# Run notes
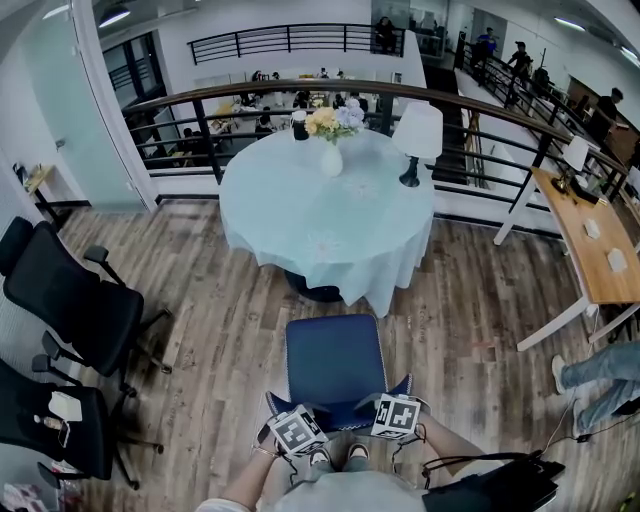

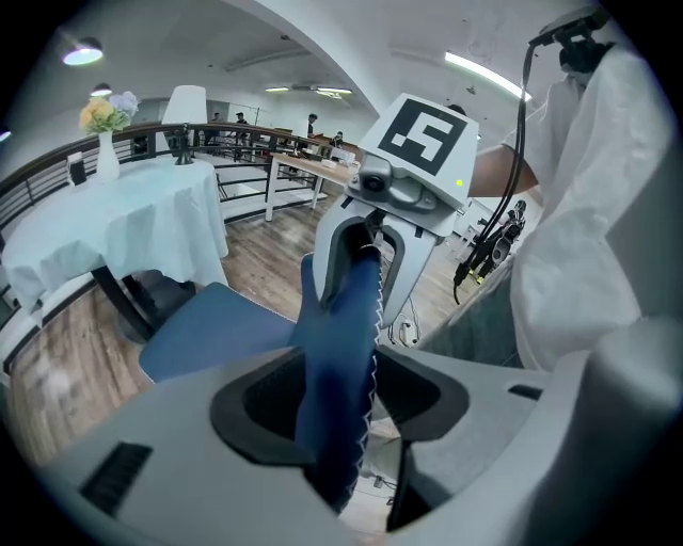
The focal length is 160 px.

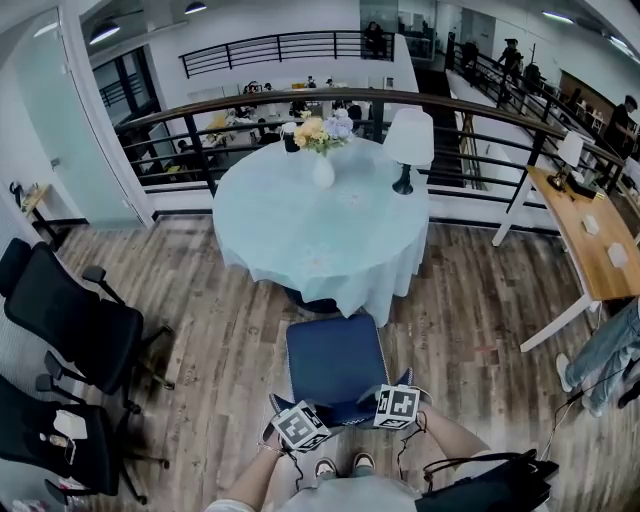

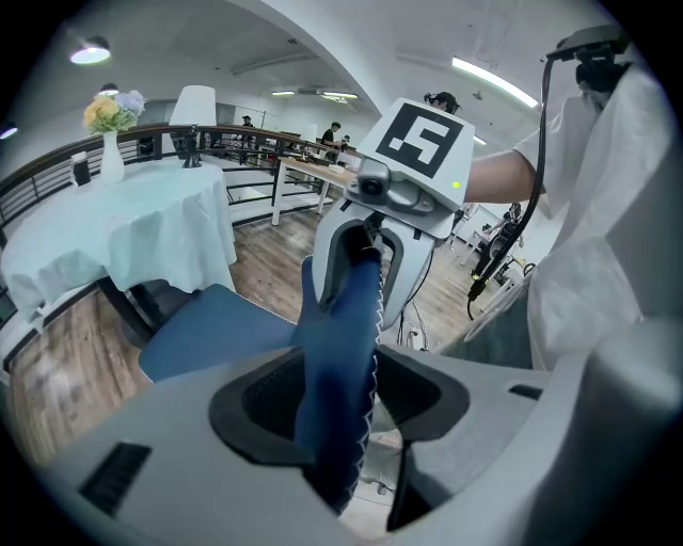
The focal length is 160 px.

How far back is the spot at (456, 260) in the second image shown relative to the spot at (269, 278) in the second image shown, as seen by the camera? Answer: Approx. 1689 millimetres.
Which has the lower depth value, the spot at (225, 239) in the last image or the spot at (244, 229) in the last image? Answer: The spot at (225, 239) in the last image.
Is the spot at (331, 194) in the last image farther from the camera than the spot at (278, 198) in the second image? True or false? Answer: True.
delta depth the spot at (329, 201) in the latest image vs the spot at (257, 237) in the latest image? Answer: Approx. 1507 millimetres.
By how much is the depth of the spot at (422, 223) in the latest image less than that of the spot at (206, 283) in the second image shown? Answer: 478 millimetres.
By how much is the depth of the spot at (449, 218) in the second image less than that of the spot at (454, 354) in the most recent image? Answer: 240 millimetres.
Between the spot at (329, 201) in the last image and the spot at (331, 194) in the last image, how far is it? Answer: Approx. 678 millimetres.
